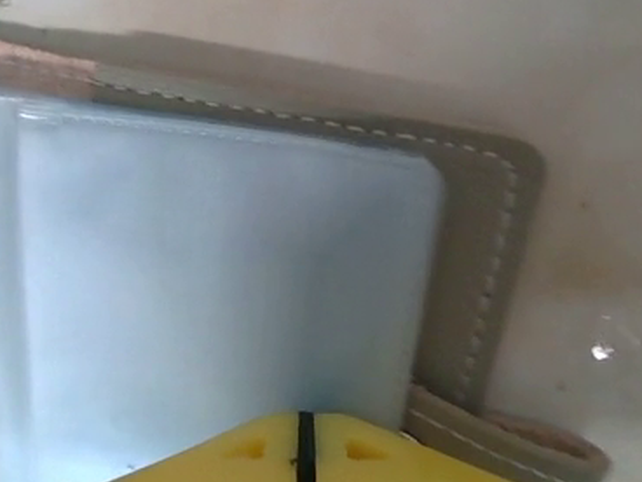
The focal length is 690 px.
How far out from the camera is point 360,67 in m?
0.087

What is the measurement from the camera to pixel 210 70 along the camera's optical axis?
3.53 inches

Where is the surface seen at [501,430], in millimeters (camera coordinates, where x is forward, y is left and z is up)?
(100, -26, -27)

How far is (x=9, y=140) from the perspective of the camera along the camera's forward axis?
93 mm

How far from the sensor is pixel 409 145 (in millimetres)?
90

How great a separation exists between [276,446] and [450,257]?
0.111 ft

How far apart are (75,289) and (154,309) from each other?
12 mm

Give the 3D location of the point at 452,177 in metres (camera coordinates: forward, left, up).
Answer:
(0.090, -0.017, 0.008)

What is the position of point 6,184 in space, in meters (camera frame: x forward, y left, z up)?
(0.095, 0.044, 0.008)

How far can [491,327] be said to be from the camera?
0.097 meters

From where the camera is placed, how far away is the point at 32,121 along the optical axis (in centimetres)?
9.2

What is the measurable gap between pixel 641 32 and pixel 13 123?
0.082 m

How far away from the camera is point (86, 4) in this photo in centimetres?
8.9

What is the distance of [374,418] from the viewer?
99 mm

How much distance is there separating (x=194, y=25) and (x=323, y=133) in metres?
0.022

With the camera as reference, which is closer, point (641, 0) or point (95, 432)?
point (641, 0)

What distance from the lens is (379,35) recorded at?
0.280 feet

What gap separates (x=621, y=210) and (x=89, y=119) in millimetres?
71

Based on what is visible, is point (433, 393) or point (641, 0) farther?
point (433, 393)

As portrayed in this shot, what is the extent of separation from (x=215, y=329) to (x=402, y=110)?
0.130ft
